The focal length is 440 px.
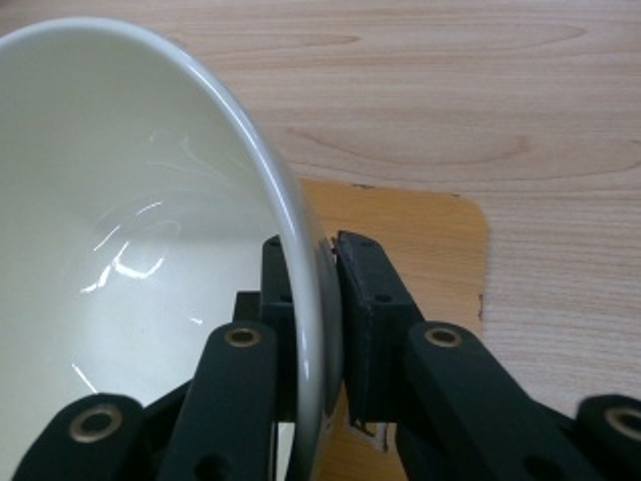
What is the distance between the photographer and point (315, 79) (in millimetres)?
207

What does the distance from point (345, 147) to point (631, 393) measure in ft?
0.423

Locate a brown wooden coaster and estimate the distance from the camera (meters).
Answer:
[403,235], 0.166 meters

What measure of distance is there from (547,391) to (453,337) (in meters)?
0.091

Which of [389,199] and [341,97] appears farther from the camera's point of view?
[341,97]

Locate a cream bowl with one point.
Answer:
(87, 271)

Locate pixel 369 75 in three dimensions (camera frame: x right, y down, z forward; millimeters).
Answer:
(22, -77, 204)

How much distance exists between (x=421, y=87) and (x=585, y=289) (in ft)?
0.344

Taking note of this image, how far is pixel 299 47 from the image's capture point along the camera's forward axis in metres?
0.217

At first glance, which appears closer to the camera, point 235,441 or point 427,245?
point 235,441

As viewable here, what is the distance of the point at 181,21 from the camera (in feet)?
0.780

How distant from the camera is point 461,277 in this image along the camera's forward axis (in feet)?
0.514

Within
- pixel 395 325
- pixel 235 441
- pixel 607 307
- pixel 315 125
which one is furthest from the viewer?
pixel 315 125

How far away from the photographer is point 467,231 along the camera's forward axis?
0.163m

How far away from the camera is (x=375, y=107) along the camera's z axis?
19.6cm

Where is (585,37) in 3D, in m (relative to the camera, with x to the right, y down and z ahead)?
(0.115, -0.088, 0.199)

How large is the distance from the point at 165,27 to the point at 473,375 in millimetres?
249

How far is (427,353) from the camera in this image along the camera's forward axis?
6.7 centimetres

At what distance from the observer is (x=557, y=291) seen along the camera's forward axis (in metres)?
0.153
